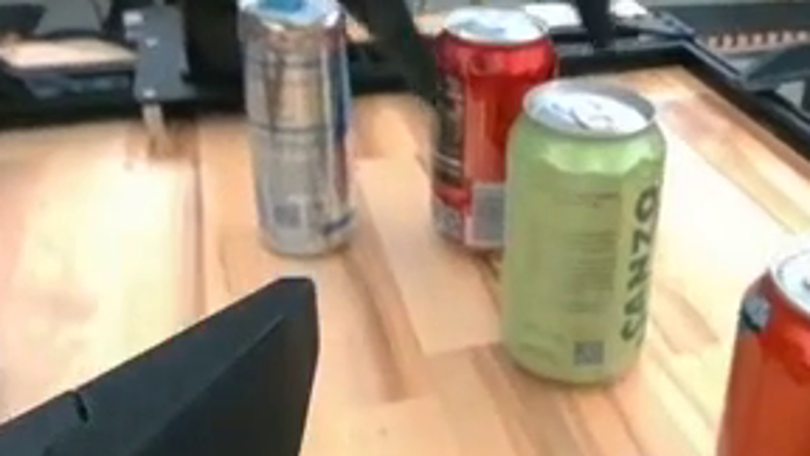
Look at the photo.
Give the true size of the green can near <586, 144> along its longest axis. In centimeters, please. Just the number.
13.0

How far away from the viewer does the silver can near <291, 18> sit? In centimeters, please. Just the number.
43.8

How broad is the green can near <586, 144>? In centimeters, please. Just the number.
6.1

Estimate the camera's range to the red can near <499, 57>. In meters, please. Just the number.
0.446

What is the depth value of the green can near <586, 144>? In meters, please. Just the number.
0.355

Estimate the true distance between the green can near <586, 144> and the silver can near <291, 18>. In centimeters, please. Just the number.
17.0

